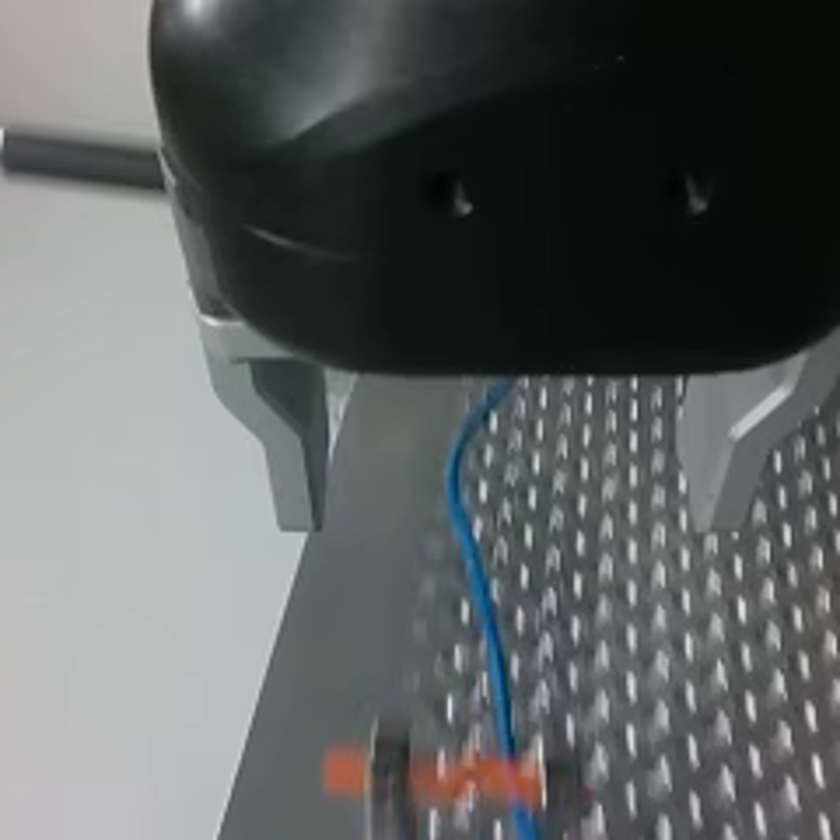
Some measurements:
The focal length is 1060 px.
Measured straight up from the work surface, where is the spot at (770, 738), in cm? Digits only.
0.0
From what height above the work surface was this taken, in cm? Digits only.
31.3
